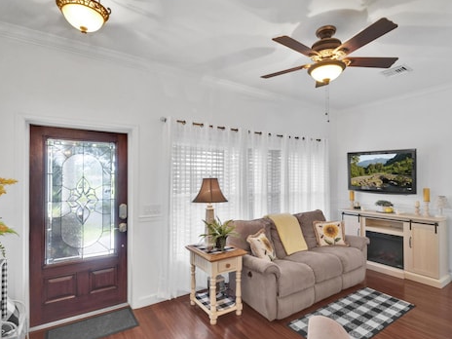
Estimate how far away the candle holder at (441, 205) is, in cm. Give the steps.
Edge pixels: (442, 195), (441, 216)
Real span ≈ 30.9 cm
Span in the image = √((442 - 441)² + (216 - 195)²) = 21 px
Focal length ≈ 260 px
Distance from the camera = focal length · real span / span in the image = 260 · 30.9 / 21 = 382.6 cm
